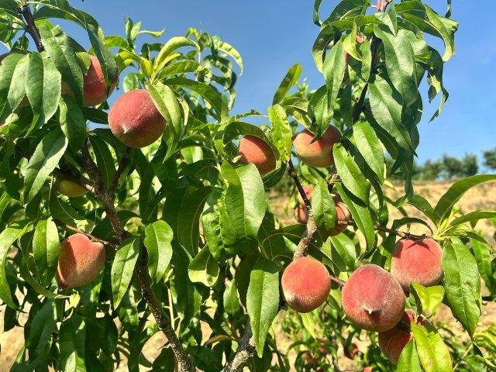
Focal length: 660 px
estimated depth of the thin twig near (84,233) = 74.7 cm
longest extent of the green leaf near (263,300) = 10.2 cm
the ripe peach near (373,298) - width = 6.6 cm
the thin twig near (84,233) width estimate = 0.4 cm
the green leaf near (263,300) real width = 3.3 cm
the ripe peach near (373,298) depth value = 70.2 cm
